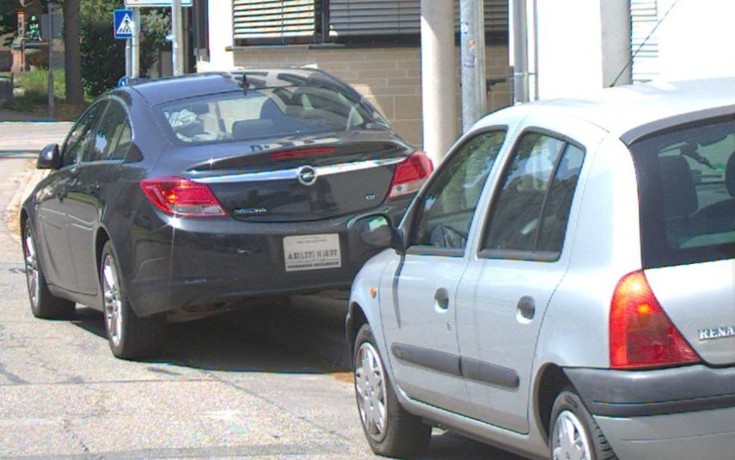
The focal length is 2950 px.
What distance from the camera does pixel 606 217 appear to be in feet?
30.9

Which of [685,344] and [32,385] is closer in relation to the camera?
[685,344]

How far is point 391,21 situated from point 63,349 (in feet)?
51.0

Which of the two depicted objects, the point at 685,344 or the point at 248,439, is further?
the point at 248,439

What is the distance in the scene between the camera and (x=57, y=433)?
12810 mm

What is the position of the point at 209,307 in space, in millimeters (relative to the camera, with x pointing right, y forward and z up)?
(-807, 15092, -393)

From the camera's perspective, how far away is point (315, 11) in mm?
33338

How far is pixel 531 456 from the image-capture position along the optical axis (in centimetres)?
1006

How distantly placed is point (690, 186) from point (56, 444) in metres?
4.16

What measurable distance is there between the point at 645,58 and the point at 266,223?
4585 millimetres

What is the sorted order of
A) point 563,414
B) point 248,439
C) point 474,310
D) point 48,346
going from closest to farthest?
point 563,414
point 474,310
point 248,439
point 48,346

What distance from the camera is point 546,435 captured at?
9754mm

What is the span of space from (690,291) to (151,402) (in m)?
5.40

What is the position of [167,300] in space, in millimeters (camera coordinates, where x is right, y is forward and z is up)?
(-1014, 14925, -357)

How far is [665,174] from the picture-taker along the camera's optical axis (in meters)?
9.02

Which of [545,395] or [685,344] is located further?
[545,395]

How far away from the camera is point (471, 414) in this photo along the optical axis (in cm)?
1064

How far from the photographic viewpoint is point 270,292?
49.2 feet

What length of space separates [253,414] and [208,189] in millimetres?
1853

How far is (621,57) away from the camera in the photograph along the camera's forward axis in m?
18.9

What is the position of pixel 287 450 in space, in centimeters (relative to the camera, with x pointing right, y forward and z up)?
(-33, 1218, -90)

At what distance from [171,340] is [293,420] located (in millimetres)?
2352

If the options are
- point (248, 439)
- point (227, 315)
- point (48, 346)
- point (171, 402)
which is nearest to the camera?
point (248, 439)
